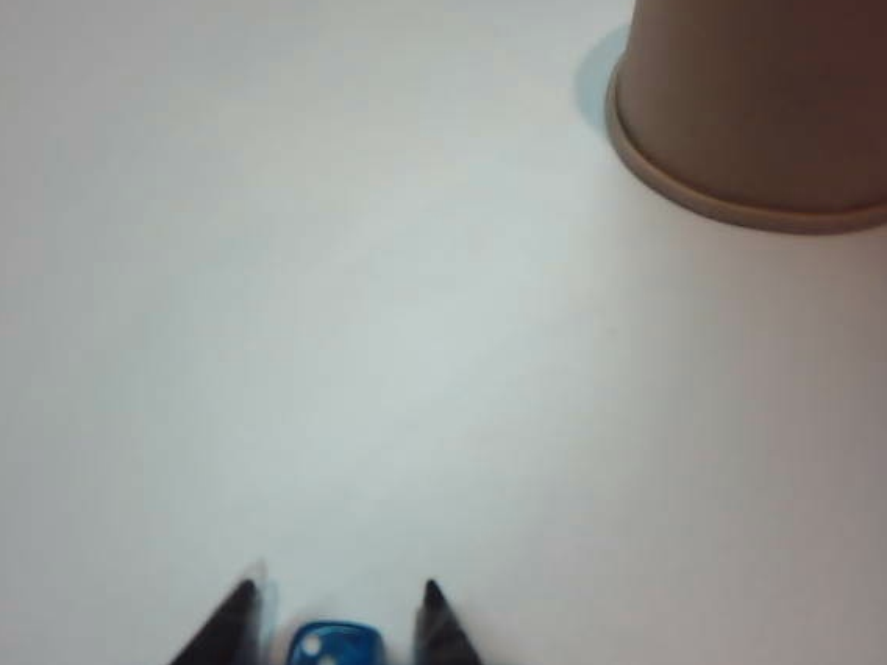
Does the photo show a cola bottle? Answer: No.
Give a pixel on a blue die, and its distance along the optical axis in centimeters. If it isn't there, say 'n/a'. Answer: <328, 664>, 10 centimeters
